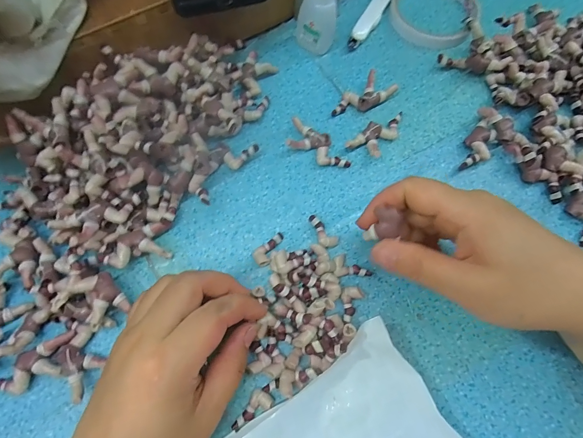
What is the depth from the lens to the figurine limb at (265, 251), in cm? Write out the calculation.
Edges: (253, 259), (283, 236)
Actual size across the view ≈ 2.8 cm
Size in the image = √((283 - 253)² + (259 - 236)²) = 38 px
Focal length ≈ 320 px
Depth = focal length × actual size / size in the image = 320 × 2.8 / 38 = 23.6 cm
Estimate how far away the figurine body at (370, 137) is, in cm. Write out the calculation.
Edges: (345, 148), (402, 111)
Actual size across the view ≈ 5.6 cm
Size in the image = √((402 - 345)² + (148 - 111)²) = 68 px
Depth = focal length × actual size / size in the image = 320 × 5.6 / 68 = 26.4 cm
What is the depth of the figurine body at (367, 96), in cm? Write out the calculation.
Edges: (331, 115), (398, 86)
Actual size across the view ≈ 6.4 cm
Size in the image = √((398 - 331)² + (115 - 86)²) = 73 px
Depth = focal length × actual size / size in the image = 320 × 6.4 / 73 = 28.1 cm
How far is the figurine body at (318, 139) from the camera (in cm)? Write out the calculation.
Edges: (292, 118), (350, 166)
Actual size across the view ≈ 6.2 cm
Size in the image = √((350 - 292)² + (166 - 118)²) = 75 px
Depth = focal length × actual size / size in the image = 320 × 6.2 / 75 = 26.5 cm
